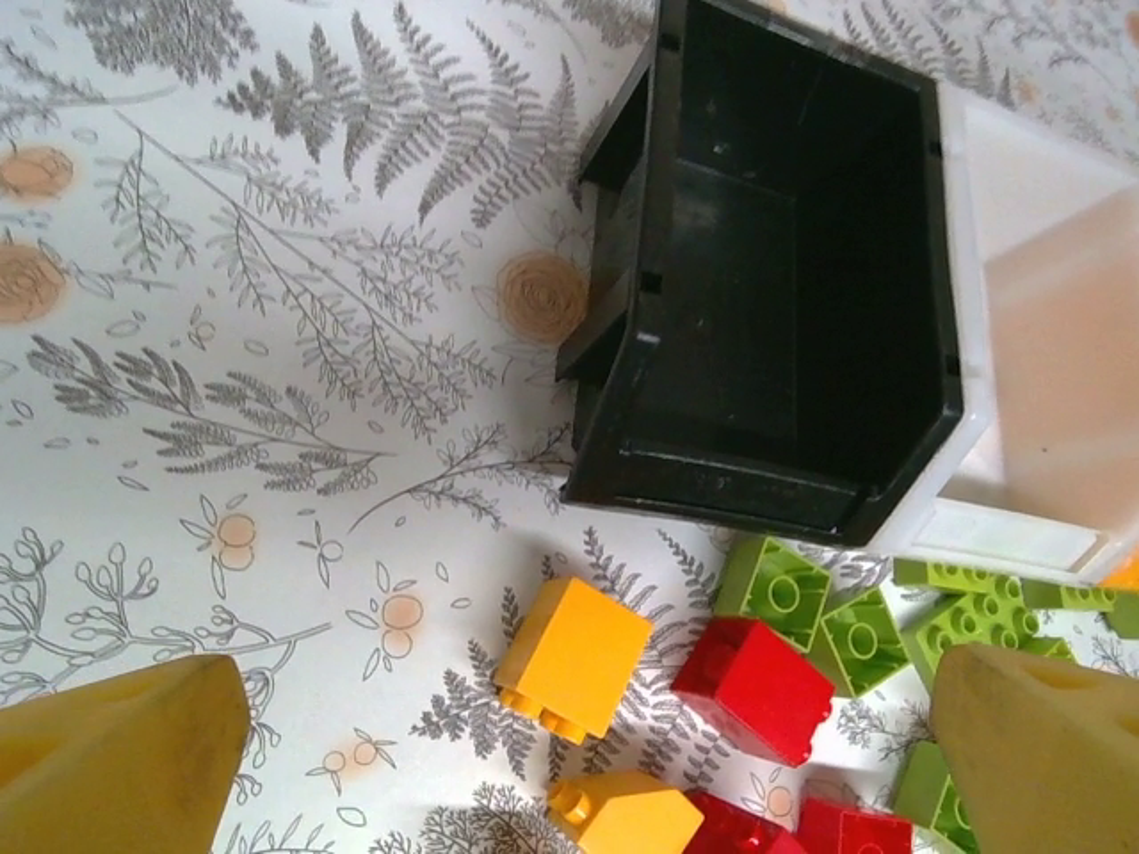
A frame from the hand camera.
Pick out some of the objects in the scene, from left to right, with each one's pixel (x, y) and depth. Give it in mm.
- orange toy block: [570, 662]; 210 mm
- orange toy block: [625, 812]; 204 mm
- red toy block: [741, 676]; 228 mm
- green toy block: [766, 580]; 254 mm
- black plastic bin: [767, 338]; 304 mm
- green toy block: [856, 644]; 265 mm
- green toy block: [926, 796]; 257 mm
- green toy block: [944, 577]; 281 mm
- green toy block: [1001, 616]; 301 mm
- green toy block: [1036, 593]; 314 mm
- white plastic bin: [1040, 474]; 316 mm

